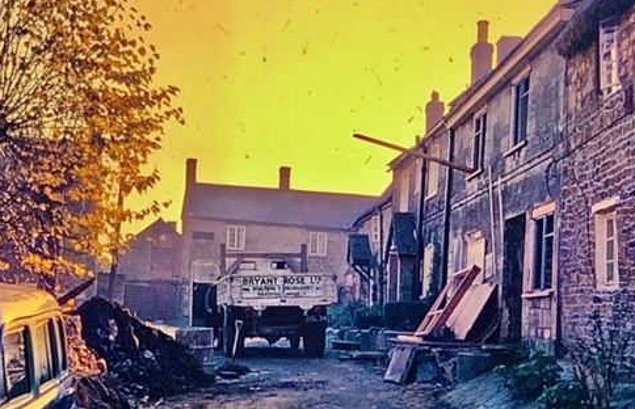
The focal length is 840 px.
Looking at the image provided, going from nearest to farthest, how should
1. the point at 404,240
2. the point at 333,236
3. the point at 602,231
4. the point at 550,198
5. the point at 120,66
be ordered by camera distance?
1. the point at 120,66
2. the point at 602,231
3. the point at 550,198
4. the point at 404,240
5. the point at 333,236

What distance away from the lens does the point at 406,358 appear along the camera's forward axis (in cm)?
1502

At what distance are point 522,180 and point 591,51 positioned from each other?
3817 millimetres

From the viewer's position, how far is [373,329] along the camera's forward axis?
71.2 feet

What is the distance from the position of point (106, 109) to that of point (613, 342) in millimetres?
6467

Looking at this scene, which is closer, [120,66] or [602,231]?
[120,66]

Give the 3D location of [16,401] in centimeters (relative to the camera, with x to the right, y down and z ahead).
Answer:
(-145, 95, 413)

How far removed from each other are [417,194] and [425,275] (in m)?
3.46

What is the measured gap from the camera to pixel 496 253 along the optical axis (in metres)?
16.9

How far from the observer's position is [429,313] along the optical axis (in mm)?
17816

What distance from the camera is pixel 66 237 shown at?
981 cm

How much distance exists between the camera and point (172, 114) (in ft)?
32.3

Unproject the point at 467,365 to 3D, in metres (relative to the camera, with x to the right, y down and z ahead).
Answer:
(2.39, 2.56, 13.37)

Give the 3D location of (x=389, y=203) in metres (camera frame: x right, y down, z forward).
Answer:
(2.91, -0.03, 34.19)

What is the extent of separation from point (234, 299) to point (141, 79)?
1086 centimetres

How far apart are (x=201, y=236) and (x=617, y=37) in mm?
44415

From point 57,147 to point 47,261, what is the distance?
129cm

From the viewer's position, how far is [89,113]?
941 cm

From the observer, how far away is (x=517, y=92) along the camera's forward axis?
16371mm

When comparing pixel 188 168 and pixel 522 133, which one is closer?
pixel 522 133

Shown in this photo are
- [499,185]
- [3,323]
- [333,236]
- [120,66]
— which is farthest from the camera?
[333,236]

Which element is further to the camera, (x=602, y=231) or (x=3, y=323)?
(x=602, y=231)

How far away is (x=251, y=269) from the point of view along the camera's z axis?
23.1 metres
